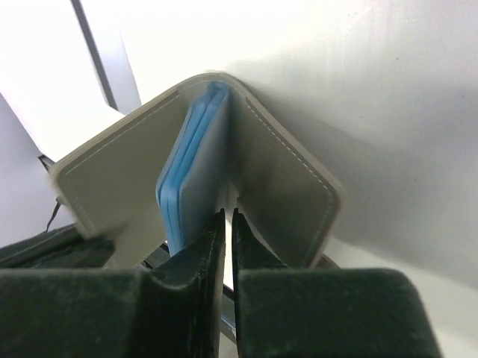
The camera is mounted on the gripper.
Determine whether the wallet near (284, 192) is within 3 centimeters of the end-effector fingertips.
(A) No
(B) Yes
(A)
